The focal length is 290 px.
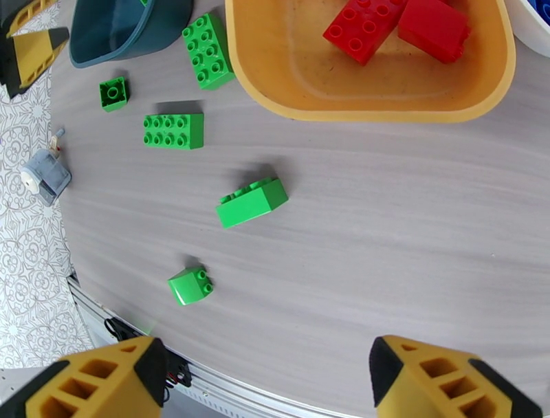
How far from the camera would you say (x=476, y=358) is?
6.0cm

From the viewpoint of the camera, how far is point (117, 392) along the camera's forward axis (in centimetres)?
5.4

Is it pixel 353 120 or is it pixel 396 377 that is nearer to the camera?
pixel 396 377

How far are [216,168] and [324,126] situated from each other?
0.346 ft

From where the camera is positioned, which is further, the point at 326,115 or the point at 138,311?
the point at 138,311

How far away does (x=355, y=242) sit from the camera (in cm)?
21.9

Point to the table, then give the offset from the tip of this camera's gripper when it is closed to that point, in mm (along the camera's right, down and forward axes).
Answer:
(412, 240), offset (102, -27, 108)

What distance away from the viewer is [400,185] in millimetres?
191

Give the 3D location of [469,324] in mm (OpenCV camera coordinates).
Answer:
(171, 98, 189)

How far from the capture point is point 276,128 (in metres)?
0.221

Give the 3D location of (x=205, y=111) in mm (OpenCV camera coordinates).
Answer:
(-60, -90, 245)

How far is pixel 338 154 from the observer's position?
0.205 meters

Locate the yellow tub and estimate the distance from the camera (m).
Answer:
(372, 113), 0.127 m

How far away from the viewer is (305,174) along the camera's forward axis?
222mm

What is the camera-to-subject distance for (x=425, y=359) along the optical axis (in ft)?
0.223

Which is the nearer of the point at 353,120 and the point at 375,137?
the point at 353,120

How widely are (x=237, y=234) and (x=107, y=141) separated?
0.726 feet

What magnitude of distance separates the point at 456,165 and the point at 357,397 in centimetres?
26.1
